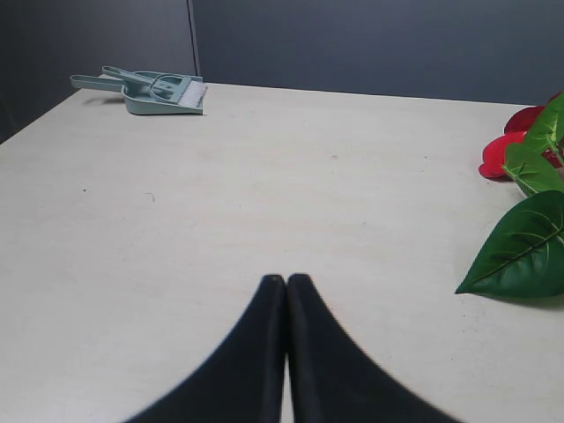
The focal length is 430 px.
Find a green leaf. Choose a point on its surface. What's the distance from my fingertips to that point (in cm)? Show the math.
Where the fingertips would meet: at (286, 307), depth ~ 12.0 cm
Green leaf: at (520, 262), depth ~ 33.0 cm
Forward = object depth - fingertip depth = 33.0 - 12.0 = 21.0 cm
Right of the fingertips ~ 17.9 cm
Down from the fingertips ~ 2.1 cm
Distance = sqrt(forward**2 + right**2 + down**2) = sqrt(21.0**2 + 17.9**2 + 2.1**2) = 27.7 cm
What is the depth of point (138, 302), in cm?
32.3
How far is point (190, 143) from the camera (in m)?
0.516
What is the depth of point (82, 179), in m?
0.450
